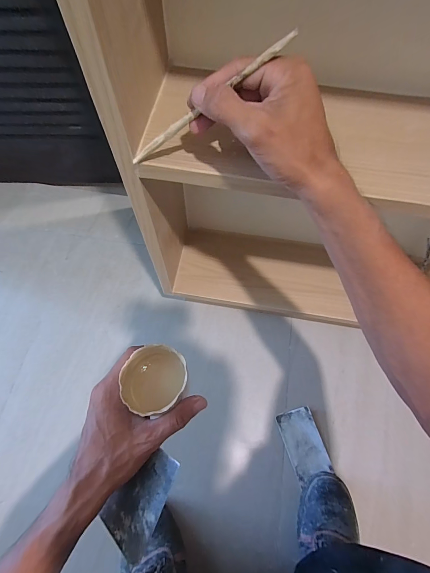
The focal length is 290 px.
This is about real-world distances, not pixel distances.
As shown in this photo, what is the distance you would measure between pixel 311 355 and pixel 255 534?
1.190 ft

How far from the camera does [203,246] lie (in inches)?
25.17

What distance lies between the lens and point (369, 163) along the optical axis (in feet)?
0.992

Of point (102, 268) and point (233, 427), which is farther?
point (102, 268)

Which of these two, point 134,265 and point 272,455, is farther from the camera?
point 134,265

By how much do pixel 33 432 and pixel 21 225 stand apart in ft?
1.809

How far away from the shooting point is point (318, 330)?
0.686 meters

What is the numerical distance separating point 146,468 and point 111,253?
1.981 ft

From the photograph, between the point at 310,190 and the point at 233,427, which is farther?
the point at 233,427

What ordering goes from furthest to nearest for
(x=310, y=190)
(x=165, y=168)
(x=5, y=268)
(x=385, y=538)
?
(x=5, y=268) > (x=385, y=538) > (x=165, y=168) > (x=310, y=190)

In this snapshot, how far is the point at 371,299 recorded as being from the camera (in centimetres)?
25.0

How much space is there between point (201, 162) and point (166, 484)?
1.006ft

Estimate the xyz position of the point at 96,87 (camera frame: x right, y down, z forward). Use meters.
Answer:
(-0.093, -0.156, 0.225)

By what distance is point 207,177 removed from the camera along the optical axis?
29.0cm

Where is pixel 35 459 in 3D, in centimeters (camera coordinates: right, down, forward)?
(-35.6, 34.4, 57.0)

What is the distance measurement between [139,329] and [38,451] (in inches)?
12.16

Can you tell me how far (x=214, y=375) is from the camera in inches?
25.61

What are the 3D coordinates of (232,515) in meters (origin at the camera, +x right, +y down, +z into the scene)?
(0.034, 0.437, 0.548)

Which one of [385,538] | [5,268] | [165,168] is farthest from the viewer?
[5,268]

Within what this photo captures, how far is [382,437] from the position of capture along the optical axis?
23.48 inches

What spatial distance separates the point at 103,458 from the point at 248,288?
414mm

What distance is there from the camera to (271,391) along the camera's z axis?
2.081ft

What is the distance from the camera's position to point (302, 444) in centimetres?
59.1
